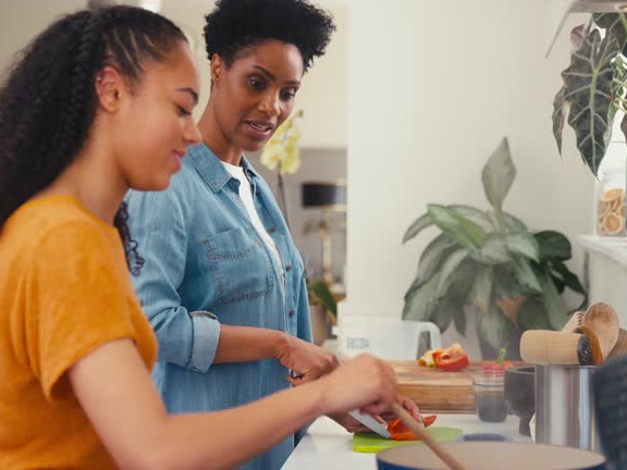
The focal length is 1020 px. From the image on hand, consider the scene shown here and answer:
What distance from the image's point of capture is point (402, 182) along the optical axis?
365cm

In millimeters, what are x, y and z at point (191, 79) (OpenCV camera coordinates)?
(-124, -157, 1026)

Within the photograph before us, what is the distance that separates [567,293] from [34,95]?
9.03ft

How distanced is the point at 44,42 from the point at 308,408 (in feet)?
1.52

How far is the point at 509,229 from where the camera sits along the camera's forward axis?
3440 millimetres

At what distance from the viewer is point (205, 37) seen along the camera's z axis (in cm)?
189

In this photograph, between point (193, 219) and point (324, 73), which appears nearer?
point (193, 219)

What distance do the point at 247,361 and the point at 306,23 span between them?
0.62 m

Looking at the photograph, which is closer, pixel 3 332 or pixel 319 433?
pixel 3 332

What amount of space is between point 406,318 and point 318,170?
14.0ft

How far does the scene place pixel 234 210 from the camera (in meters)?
1.77

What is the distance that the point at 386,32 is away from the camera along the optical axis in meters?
3.64

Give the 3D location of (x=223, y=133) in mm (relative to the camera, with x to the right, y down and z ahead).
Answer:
(-159, -180, 1796)

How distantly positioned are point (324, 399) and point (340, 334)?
2495 mm

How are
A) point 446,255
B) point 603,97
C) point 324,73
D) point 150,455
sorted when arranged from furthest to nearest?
point 324,73
point 446,255
point 603,97
point 150,455

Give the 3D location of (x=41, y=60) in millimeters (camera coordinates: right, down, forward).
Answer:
(-279, -179, 1039)

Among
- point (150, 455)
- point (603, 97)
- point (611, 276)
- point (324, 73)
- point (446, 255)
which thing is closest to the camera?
point (150, 455)

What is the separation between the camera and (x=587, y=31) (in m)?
2.09

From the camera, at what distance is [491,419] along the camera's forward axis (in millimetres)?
1880

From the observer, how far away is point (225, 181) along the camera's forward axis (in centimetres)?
177

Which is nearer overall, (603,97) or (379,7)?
(603,97)

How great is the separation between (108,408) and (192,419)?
0.08 m

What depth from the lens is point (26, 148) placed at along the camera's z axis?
1.02m
